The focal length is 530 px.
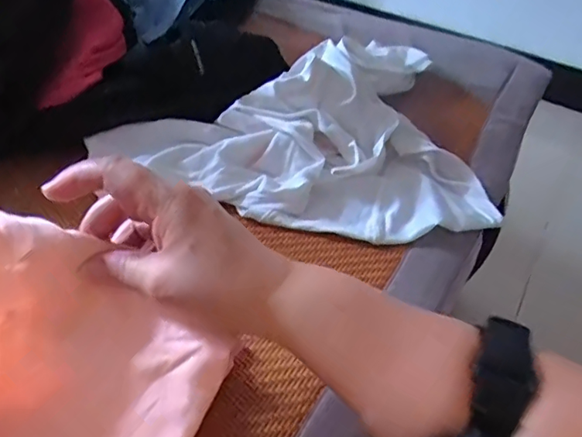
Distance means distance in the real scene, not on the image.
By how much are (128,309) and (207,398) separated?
0.069 metres

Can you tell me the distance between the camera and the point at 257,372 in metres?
0.359

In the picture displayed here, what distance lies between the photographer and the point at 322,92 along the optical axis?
51.2 cm

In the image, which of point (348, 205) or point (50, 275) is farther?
point (348, 205)

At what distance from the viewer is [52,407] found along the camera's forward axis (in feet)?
0.939

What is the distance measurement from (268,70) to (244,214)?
0.275 m

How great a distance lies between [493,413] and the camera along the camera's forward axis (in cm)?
23.9

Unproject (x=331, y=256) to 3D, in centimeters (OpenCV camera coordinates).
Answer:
(3.4, 3.2, 44.1)

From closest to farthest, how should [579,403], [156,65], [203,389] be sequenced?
[579,403] < [203,389] < [156,65]

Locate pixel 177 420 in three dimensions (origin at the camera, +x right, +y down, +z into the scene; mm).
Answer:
(-58, 103, 271)

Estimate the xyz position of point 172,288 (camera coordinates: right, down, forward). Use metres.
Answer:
(-0.060, 0.035, 0.269)

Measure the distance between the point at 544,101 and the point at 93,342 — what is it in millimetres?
1511

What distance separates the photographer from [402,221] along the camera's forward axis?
18.22 inches

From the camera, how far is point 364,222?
0.465m

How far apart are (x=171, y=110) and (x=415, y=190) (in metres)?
0.255

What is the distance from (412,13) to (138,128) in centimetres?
152.8

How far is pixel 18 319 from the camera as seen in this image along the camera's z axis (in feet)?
0.933

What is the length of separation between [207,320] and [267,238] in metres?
0.182

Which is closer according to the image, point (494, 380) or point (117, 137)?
point (494, 380)

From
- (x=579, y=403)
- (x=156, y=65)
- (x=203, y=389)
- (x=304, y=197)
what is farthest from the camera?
(x=156, y=65)

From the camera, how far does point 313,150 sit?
0.482m

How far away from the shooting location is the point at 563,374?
25.2cm

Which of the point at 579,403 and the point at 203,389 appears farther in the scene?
the point at 203,389
